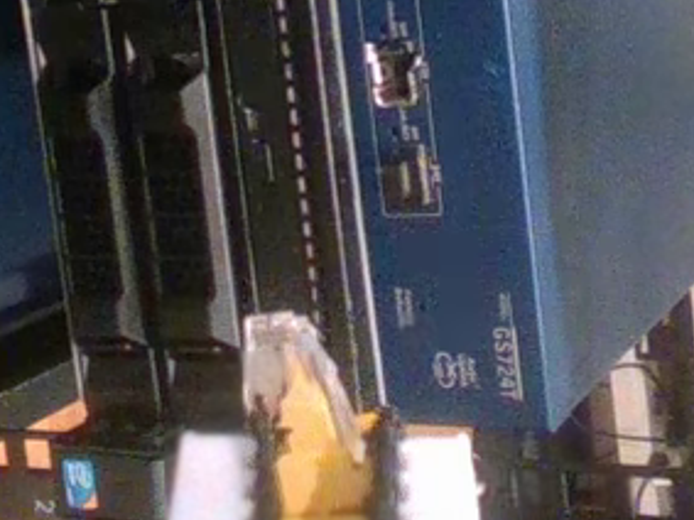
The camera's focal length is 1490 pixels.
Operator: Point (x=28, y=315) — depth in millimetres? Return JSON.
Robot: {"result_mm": 569}
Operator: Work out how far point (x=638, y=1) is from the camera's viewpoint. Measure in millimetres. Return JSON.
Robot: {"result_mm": 428}
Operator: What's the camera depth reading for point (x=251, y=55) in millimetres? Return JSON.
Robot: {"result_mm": 362}
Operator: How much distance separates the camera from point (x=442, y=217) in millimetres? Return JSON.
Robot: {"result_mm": 361}
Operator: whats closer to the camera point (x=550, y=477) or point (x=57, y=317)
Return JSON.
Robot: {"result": "point (x=550, y=477)"}
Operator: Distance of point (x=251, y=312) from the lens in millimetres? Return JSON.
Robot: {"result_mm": 379}
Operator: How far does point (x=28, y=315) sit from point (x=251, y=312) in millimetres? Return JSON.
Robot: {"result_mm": 213}
